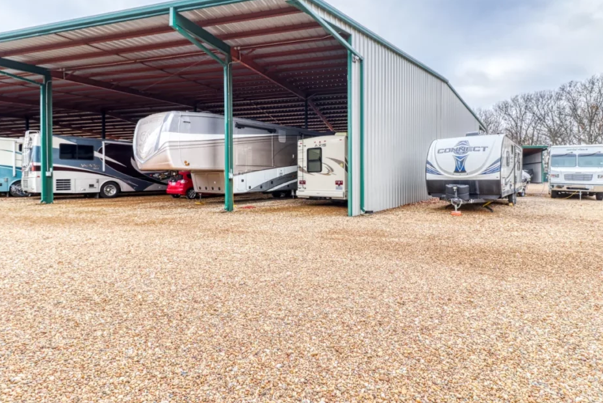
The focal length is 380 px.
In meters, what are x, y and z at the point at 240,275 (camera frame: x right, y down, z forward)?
(-0.68, 0.83, 4.26)

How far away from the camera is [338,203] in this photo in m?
13.3

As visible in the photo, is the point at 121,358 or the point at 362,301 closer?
the point at 121,358

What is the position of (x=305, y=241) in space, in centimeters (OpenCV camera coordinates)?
(7, 67, 632)

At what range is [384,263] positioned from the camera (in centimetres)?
482

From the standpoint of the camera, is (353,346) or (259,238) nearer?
(353,346)

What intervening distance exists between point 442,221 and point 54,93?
17.3 meters

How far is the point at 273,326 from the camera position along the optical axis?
294cm

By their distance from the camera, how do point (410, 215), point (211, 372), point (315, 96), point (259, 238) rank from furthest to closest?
point (315, 96) > point (410, 215) > point (259, 238) > point (211, 372)

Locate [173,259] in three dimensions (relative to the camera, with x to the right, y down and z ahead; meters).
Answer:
(-1.70, 0.77, 5.04)

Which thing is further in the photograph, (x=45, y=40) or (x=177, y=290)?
(x=45, y=40)

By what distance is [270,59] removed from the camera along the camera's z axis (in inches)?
485

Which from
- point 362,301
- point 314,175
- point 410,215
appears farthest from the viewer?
point 314,175

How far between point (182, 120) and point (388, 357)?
10707 millimetres

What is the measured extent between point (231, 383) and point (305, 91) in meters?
15.3

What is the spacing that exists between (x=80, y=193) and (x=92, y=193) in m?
0.49

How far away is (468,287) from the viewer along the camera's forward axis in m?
3.83

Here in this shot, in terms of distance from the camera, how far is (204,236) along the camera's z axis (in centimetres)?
684

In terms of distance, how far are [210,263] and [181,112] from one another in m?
7.96

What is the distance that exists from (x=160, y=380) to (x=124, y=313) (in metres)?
1.18

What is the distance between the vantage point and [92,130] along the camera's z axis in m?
27.2

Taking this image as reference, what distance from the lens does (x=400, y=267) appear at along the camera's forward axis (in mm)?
4627

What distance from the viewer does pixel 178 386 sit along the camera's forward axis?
2140 millimetres
